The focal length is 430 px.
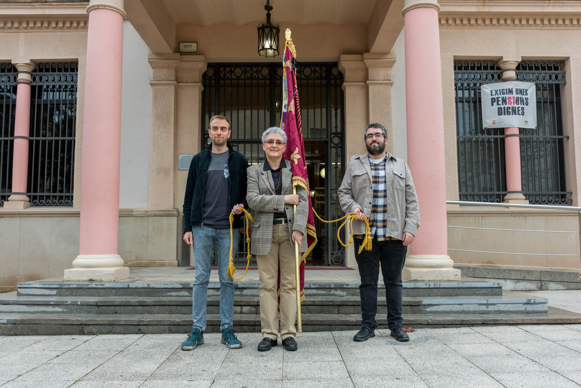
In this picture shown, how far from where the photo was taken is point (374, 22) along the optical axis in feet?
25.2

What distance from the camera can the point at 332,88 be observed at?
8.60m

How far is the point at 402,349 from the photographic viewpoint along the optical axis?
3.71 meters

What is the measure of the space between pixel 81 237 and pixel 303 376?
386 centimetres

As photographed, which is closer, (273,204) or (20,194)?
(273,204)

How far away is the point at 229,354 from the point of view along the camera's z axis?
361cm

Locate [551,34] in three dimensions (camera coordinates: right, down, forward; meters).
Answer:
(5.01, -3.06, 8.33)

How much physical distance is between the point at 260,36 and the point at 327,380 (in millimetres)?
5701

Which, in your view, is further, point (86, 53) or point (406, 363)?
point (86, 53)

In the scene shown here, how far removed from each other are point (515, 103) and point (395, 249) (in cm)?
571

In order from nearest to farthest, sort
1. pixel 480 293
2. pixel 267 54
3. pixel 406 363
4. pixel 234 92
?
1. pixel 406 363
2. pixel 480 293
3. pixel 267 54
4. pixel 234 92

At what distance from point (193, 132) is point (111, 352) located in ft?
16.8

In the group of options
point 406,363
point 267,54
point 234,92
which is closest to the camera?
point 406,363

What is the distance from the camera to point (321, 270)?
7.21 meters

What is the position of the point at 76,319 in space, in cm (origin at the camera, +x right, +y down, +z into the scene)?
(-222, 130, 449)

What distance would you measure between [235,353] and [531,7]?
8.21 meters

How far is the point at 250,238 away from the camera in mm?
3916

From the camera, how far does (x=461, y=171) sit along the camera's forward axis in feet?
27.1

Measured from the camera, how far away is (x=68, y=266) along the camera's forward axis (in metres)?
7.76

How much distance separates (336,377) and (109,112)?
4.49 metres

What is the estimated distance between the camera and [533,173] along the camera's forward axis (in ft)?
27.2

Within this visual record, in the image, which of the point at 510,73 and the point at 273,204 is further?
the point at 510,73

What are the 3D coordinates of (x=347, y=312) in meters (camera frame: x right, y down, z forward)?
(0.62, 1.29, 4.71)
